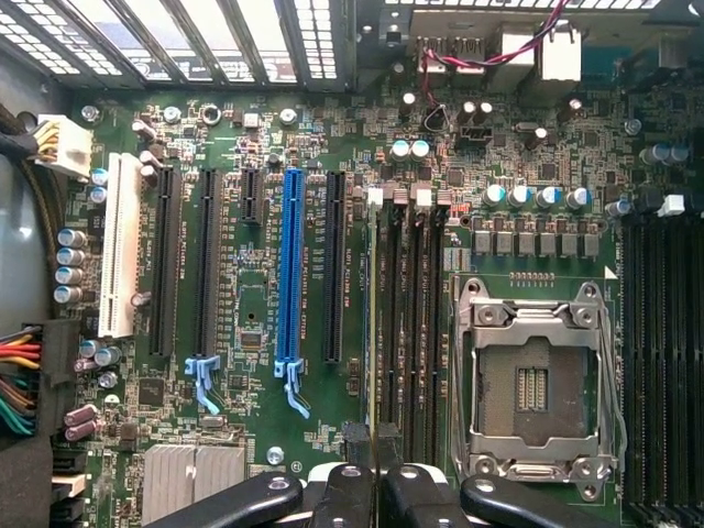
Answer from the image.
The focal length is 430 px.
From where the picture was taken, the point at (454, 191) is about 21.2 centimeters away.
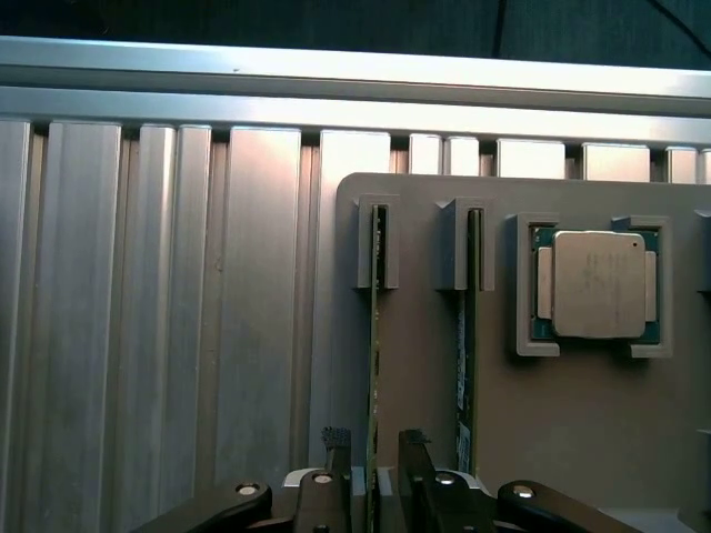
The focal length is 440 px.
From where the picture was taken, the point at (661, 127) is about 20.1 centimeters away.
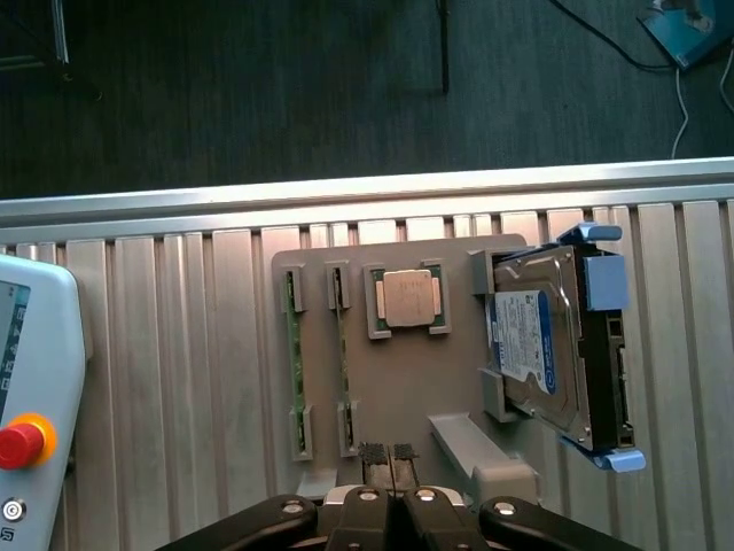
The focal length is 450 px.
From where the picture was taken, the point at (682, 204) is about 38.7 centimeters away.
